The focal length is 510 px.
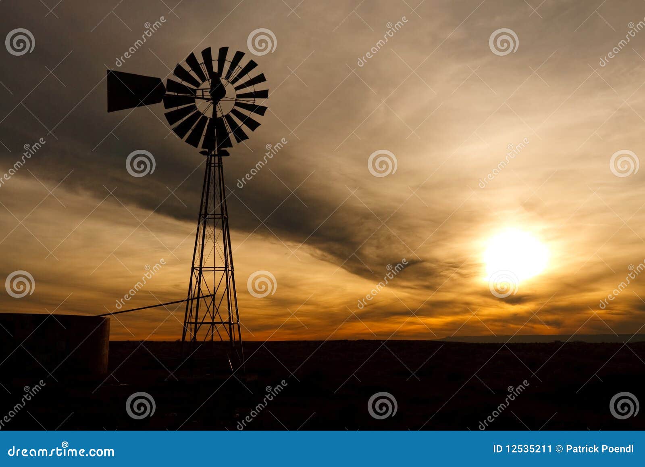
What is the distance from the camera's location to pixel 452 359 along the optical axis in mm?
27969

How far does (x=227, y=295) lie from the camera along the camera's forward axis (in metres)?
18.0

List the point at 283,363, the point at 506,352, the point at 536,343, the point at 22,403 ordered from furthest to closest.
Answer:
the point at 536,343 > the point at 506,352 > the point at 283,363 > the point at 22,403

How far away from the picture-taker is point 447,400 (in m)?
16.5

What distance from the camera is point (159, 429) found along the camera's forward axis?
12.7 meters

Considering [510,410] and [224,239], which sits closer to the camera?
[510,410]

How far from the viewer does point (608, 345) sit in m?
35.0

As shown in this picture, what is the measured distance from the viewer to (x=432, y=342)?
40.6 meters

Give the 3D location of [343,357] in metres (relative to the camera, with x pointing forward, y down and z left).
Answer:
(29.25, 7.11, -1.21)

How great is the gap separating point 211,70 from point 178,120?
2168 millimetres

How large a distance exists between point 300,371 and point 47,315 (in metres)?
10.8

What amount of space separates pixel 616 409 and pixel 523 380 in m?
5.46

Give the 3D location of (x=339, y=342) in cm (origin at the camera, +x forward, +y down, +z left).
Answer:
(4162, 883, -136)

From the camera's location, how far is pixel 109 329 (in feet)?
56.6

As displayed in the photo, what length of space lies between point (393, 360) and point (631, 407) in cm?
1329

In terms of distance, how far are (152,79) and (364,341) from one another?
30.6m

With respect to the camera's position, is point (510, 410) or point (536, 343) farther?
point (536, 343)

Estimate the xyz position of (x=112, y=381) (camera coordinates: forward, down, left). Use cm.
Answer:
(1731, 500, 711)

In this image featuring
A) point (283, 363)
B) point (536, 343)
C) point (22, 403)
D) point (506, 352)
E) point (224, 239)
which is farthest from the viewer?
point (536, 343)

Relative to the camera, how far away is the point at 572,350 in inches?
1219

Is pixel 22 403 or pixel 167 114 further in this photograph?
pixel 167 114

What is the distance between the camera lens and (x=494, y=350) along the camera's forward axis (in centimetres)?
3212

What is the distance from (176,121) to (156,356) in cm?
1462
